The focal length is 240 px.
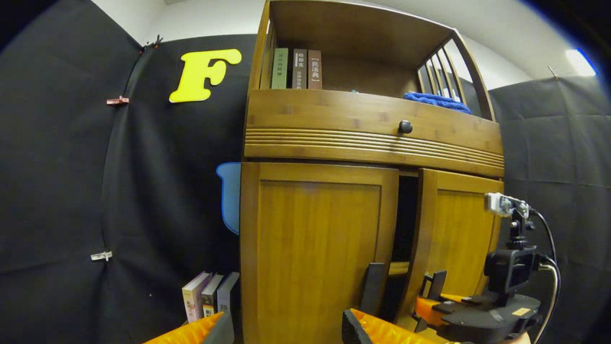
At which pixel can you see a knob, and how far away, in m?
[404,127], 0.381 m

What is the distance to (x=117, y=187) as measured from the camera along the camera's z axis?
703 millimetres

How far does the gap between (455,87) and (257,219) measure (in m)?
0.749

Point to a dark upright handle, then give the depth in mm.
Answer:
(373, 288), 347 mm

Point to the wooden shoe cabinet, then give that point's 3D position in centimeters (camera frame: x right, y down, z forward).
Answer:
(367, 143), at (11.0, -5.8, 39.5)

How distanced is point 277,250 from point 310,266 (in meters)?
0.070

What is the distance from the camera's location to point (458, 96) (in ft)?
1.832

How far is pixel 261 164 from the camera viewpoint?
394 mm

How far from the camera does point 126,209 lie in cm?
71.0

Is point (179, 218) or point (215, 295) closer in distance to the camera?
point (215, 295)

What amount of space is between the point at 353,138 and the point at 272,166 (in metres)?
0.151

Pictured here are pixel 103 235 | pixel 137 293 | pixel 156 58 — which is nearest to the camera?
pixel 103 235

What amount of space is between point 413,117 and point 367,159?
13.8cm

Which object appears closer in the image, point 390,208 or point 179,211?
point 390,208

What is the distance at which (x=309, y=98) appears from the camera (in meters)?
0.410

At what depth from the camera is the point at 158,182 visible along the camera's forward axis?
0.766 metres

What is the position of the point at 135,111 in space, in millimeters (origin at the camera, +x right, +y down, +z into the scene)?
(-707, -331, 764)

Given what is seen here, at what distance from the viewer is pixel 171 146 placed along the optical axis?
0.791m

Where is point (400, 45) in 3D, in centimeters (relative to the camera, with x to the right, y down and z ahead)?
(35.0, -53.6, 67.4)

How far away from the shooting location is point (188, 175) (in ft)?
2.593

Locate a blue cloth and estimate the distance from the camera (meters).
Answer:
[436, 100], 0.493 meters
